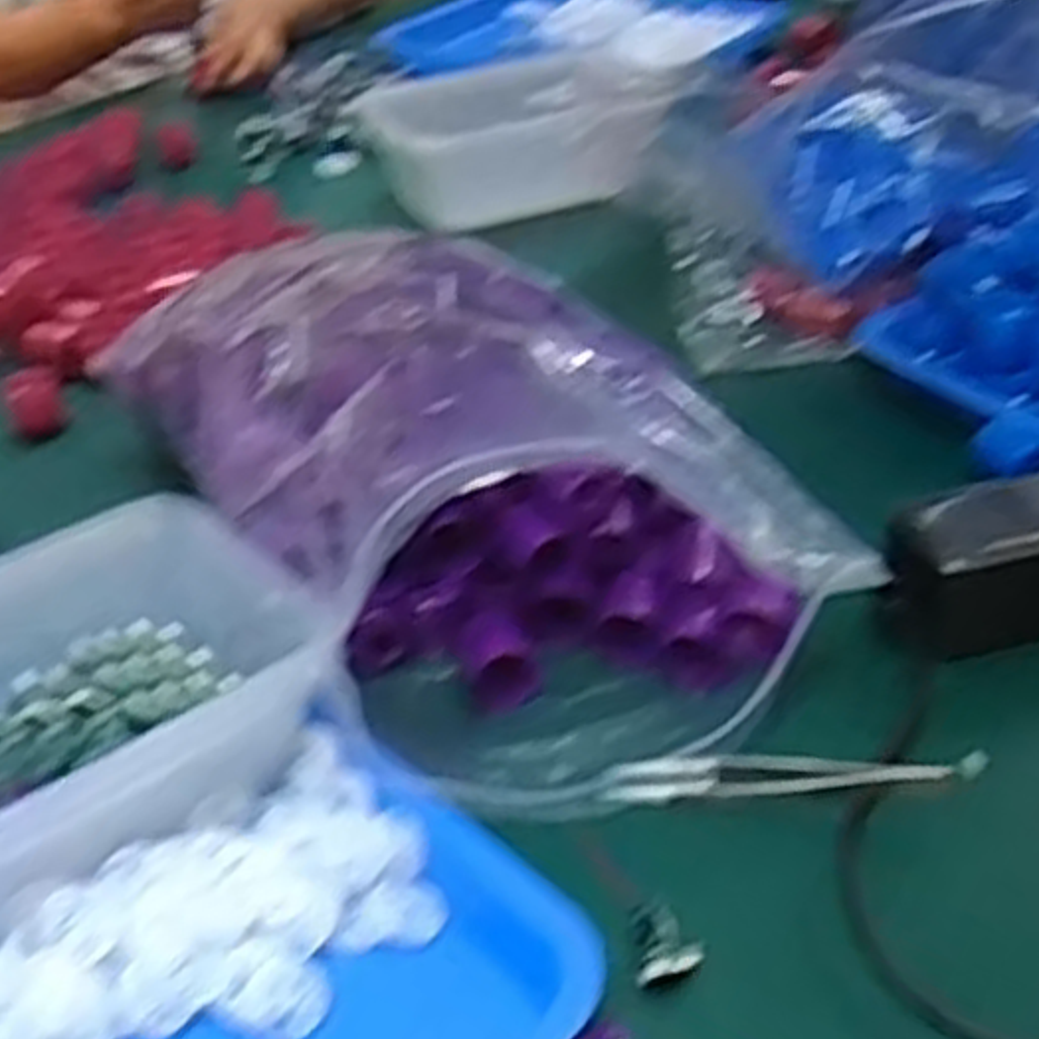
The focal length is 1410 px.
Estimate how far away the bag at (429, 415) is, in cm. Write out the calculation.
Edge pixels: (213, 269), (725, 746)
True size ≈ 31.2 cm
Size in pixels = √((725 − 213)² + (746 − 269)²) = 700 px
Depth = focal length × true size ÷ size in pixels = 1410 × 31.2 ÷ 700 = 62.8 cm
